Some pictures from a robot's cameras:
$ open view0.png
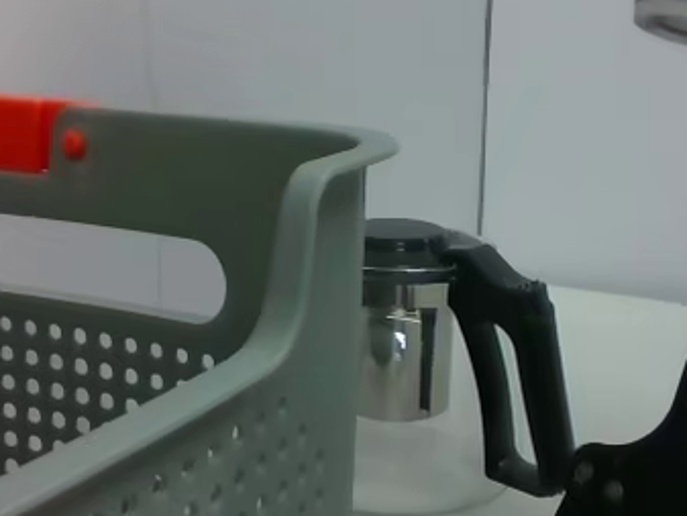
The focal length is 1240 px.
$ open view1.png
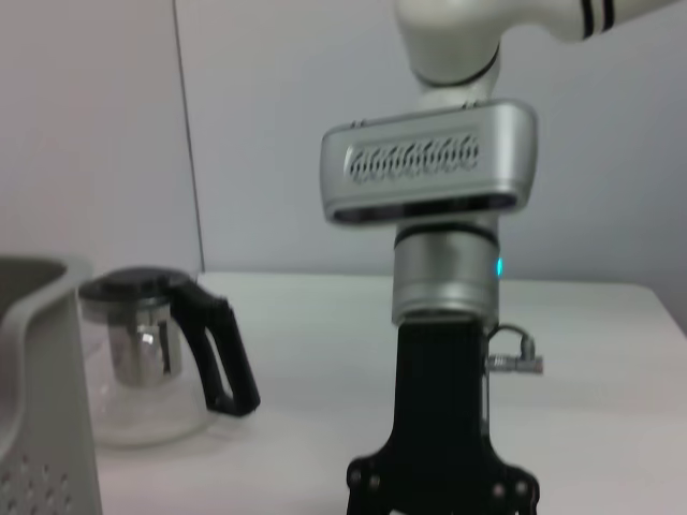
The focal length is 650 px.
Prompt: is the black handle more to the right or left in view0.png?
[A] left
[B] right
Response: B

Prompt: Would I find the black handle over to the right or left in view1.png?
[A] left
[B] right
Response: A

